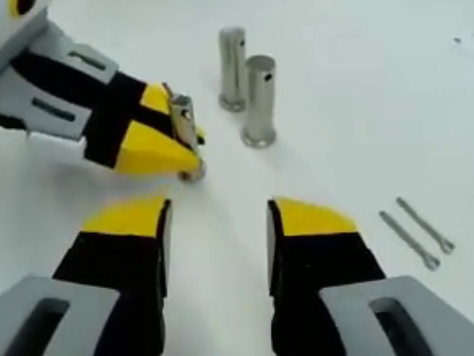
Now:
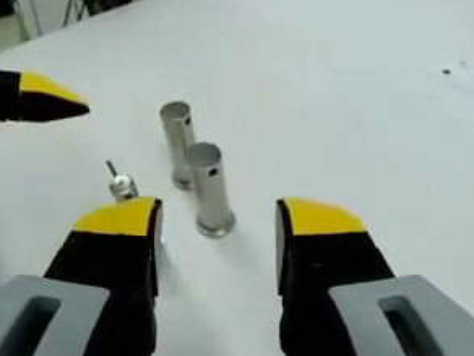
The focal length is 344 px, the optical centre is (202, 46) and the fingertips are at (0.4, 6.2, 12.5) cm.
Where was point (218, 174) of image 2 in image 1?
[271, 81]
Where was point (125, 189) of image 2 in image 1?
[183, 104]
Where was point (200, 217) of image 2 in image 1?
[246, 129]
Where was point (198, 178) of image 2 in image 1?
[254, 83]
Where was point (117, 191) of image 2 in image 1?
[176, 105]
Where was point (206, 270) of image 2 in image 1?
[251, 176]
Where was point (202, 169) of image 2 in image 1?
[258, 74]
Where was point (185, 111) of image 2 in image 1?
[241, 34]
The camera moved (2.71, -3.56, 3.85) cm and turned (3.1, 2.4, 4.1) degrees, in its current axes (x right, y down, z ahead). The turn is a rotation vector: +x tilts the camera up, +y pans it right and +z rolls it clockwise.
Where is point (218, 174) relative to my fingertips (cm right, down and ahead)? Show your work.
In image 1: (271, 81)
Lens distortion: small
Corrected for the turn = (271, 81) rotated by (-3.1, -2.4, -4.1) degrees = (260, 95)
Parallax in y = 95 - 174 = -79 px
Pixels from centre = 95 - 46 = 49 px
Depth = (focal length * move down - pixels from centre * move ahead) / parallax = (344 * (-3.56) - 49 * 3.85) / (-79) = (-1224.64 - 188.65) / (-79) = -1413.29 / (-79) = 17.9 cm
Right of the camera ~ 0.9 cm
Down from the camera ~ 7.0 cm
Offset = (right, down, depth) - fingertips = (0.9, 7.0, 17.9) - (0.4, 6.2, 12.5) = (0.5, 0.8, 5.4) cm
Between the fingers? no
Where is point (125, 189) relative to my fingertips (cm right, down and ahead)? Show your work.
In image 1: (183, 104)
Lens distortion: too large to triangulate
Depth ~ 15.8 cm
Right of the camera ~ -3.8 cm
Down from the camera ~ 7.1 cm
Offset = (right, down, depth) - fingertips = (-3.8, 7.1, 15.8) - (0.4, 6.2, 12.5) = (-4.2, 0.9, 3.3) cm
Between the fingers? no
